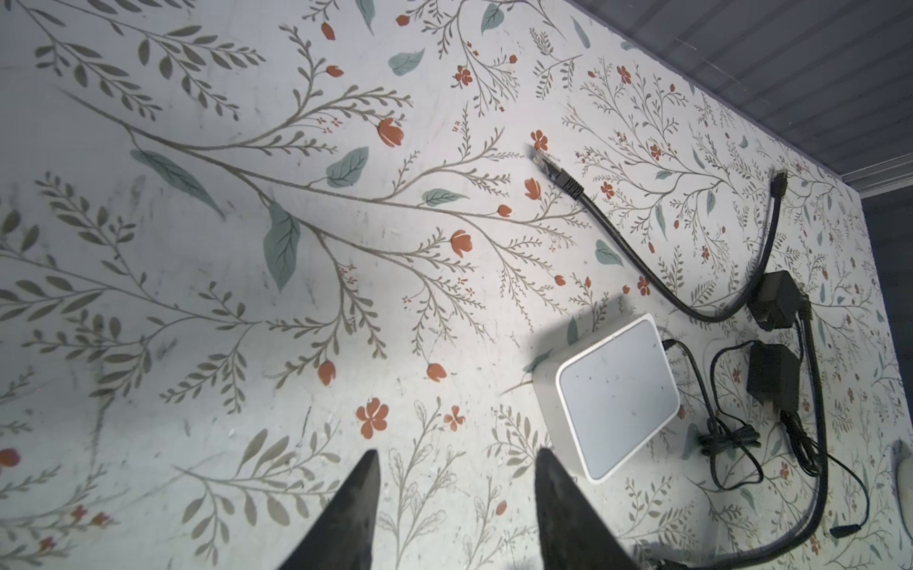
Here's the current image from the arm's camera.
> quick one: does the white square plastic switch box at (607, 393) move right or left to get to the black adapter at (772, 361)? Answer in JSON.
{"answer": "right"}
> Would the gripper's fingertips stop short of the white square plastic switch box at (607, 393) on a forward move of 160 millimetres? Answer in JSON.
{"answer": false}
> If the robot picked up the black adapter at (772, 361) and set it down at the white square plastic switch box at (607, 393), would the object move farther from the camera or closer to the camera? Answer in JSON.
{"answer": "closer"}
